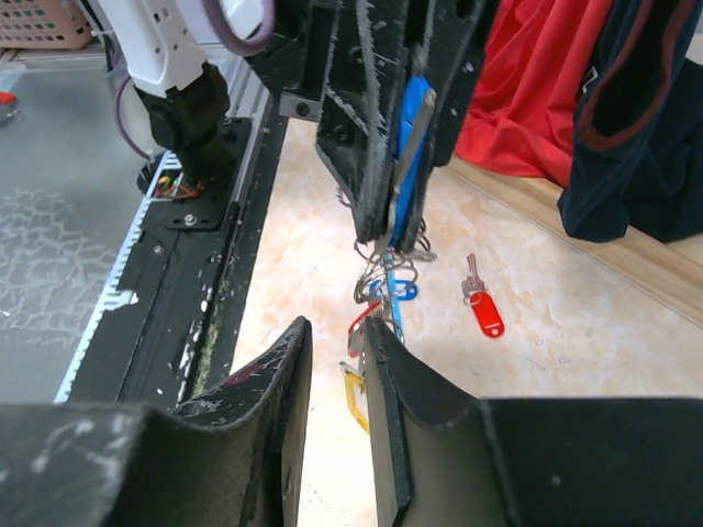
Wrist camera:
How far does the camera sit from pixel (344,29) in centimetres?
15.6 cm
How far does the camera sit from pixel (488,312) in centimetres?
41.6 cm
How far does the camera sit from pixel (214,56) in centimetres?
72.6 cm
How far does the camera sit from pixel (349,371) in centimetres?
39.8 cm
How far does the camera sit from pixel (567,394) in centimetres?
37.1 cm
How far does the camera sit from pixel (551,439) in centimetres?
3.3 cm
